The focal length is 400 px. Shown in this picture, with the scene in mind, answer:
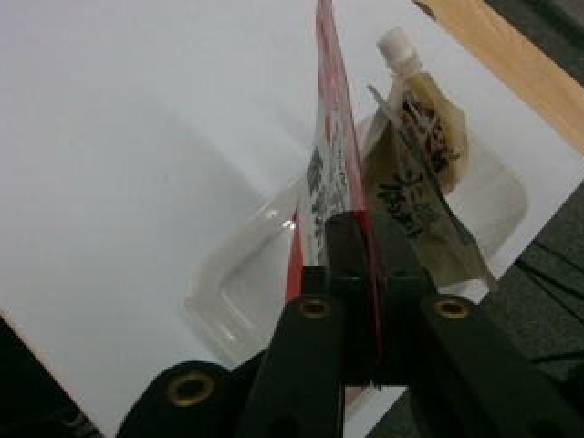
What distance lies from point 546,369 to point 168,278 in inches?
41.41

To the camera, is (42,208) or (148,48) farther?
(148,48)

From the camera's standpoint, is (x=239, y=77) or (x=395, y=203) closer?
(x=395, y=203)

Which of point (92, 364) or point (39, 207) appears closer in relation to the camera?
point (92, 364)

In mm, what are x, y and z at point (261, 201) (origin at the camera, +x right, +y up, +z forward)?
(-27, 16, 366)

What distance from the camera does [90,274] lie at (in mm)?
347

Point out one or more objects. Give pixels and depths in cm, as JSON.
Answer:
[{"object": "beige spouted pouch", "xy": [422, 128], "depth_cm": 27.6}]

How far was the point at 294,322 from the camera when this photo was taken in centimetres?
7.1

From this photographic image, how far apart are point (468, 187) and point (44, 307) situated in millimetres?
364

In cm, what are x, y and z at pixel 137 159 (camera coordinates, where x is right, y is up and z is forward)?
(-14.0, 5.4, 37.4)

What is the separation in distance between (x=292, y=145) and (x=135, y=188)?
14.8 centimetres

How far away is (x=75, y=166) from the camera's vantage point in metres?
0.370

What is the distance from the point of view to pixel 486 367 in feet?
0.183

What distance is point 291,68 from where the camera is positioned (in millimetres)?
403

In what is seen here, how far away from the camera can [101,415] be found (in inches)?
12.57

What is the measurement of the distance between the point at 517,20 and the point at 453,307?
4.783 ft

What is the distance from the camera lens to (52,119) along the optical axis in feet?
1.252

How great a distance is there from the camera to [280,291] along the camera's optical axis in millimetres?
346
